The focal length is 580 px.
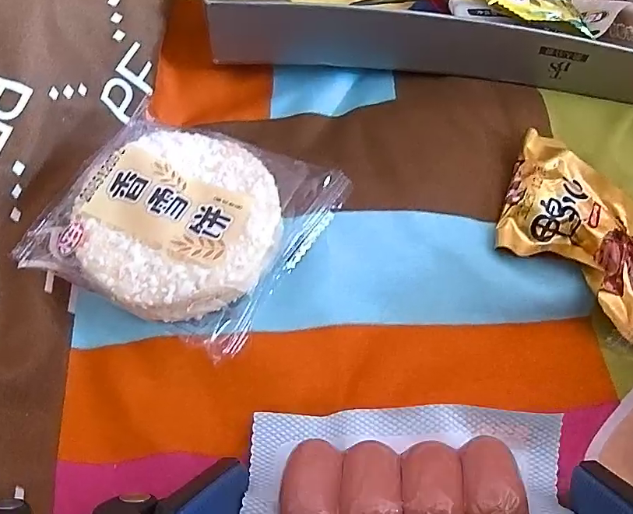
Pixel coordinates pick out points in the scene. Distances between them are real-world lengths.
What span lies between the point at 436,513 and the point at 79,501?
0.101m

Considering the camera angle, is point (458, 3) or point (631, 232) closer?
point (631, 232)

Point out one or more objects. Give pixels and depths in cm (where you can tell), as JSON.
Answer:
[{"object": "clear-wrapped sausage pack", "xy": [402, 492]}, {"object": "filled grey tray", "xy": [514, 67], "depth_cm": 25.4}]

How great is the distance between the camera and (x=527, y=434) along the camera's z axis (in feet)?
0.471

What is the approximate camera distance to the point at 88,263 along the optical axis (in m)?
0.179

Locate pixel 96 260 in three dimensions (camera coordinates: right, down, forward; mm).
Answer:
(-71, 0, 179)

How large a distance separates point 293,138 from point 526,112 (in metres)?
0.108

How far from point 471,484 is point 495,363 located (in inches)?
3.11

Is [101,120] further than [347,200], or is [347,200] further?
[101,120]

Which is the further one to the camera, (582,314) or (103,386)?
(582,314)

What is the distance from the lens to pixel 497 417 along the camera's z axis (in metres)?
0.147

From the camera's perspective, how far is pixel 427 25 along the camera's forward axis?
9.60 inches

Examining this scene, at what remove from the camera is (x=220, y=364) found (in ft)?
0.597

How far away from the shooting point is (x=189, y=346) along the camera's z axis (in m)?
0.184

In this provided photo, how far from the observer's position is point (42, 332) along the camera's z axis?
0.180 metres

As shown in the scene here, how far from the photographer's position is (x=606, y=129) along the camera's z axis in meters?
0.248

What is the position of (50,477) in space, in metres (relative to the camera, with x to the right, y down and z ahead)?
(-0.081, 0.061, 0.151)

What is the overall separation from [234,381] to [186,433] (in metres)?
0.023
